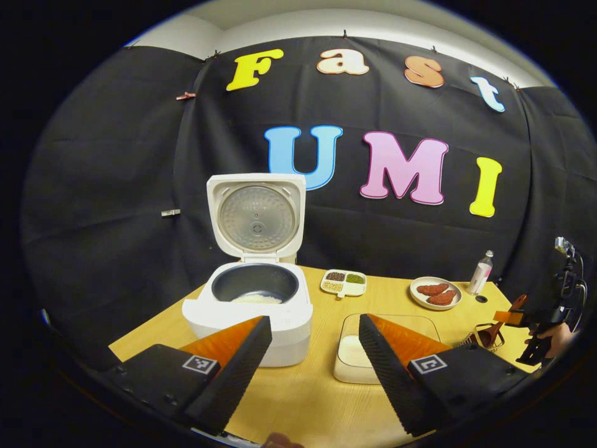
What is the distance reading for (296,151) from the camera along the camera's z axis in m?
0.774

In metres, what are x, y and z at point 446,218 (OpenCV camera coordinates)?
(0.604, -0.033, 0.656)

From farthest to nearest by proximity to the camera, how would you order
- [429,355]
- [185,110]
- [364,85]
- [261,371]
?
[185,110] > [364,85] > [261,371] > [429,355]

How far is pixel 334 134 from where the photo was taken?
0.714 m

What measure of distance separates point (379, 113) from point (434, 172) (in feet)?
1.133

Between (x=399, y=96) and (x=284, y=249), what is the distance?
80.6cm

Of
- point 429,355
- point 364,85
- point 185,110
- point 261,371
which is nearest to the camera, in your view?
point 429,355

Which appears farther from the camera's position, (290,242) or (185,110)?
(185,110)

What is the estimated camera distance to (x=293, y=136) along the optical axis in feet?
2.492

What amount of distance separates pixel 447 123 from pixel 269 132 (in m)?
0.765

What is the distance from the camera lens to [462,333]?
32.1cm

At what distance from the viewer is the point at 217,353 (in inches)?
3.31

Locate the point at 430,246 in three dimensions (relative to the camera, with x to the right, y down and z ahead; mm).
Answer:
(549, 102, 699)

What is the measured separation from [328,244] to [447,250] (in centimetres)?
53.5

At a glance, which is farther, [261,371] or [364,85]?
[364,85]

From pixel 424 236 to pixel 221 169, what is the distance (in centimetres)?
95.5

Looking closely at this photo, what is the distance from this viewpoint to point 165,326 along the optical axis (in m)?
0.383

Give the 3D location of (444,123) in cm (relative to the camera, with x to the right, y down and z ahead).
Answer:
(58.6, -47.7, 54.7)

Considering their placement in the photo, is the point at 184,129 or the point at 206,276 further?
the point at 206,276

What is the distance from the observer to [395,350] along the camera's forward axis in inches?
3.18

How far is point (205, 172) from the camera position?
876 millimetres

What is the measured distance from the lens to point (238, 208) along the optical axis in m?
0.480

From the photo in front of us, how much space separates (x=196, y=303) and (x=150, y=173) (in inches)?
32.06
